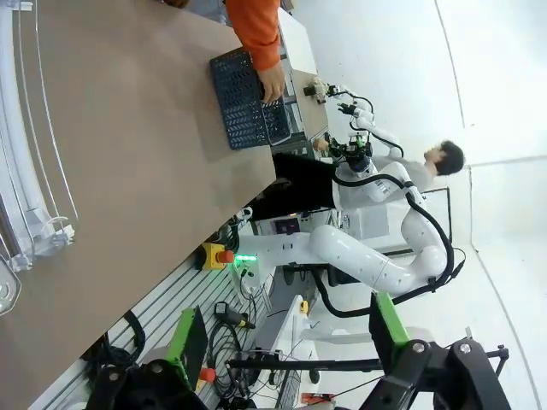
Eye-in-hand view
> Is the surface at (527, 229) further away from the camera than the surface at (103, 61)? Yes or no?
Yes
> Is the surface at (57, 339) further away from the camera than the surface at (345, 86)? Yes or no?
No
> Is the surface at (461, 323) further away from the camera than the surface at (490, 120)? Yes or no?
No
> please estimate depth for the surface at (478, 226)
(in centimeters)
I'd say 384cm.
